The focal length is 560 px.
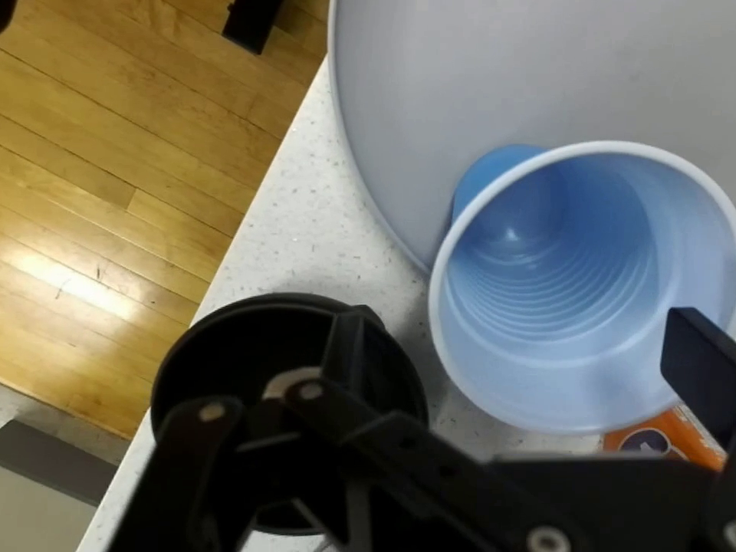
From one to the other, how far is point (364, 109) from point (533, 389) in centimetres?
14.4

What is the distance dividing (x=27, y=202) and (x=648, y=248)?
1.313 meters

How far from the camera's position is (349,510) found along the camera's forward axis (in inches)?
3.95

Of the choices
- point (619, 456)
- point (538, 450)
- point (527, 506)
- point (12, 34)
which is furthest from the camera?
point (12, 34)

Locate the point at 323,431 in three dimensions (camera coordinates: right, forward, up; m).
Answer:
(-0.008, 0.104, -0.028)

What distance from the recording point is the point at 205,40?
3.570 feet

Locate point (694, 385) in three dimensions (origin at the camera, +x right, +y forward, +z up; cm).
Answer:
(8.3, 13.8, -2.8)

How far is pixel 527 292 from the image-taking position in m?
0.246

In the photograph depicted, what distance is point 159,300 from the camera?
4.247 ft

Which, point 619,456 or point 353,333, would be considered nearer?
point 619,456

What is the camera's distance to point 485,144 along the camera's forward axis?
0.852 ft

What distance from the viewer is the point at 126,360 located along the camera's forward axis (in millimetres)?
1358

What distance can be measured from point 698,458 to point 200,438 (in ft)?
0.864

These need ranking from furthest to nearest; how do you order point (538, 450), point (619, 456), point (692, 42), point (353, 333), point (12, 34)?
point (12, 34) > point (538, 450) > point (692, 42) > point (353, 333) > point (619, 456)

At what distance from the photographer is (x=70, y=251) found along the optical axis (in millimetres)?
1263

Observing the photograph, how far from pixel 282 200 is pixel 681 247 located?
178 millimetres

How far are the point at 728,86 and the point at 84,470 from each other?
60.85 inches

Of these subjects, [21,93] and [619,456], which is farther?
[21,93]

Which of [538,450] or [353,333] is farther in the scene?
[538,450]

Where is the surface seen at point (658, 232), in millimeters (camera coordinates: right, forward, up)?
(101, 190, 15)

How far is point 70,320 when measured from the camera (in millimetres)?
1326

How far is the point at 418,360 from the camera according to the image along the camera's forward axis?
0.303 m
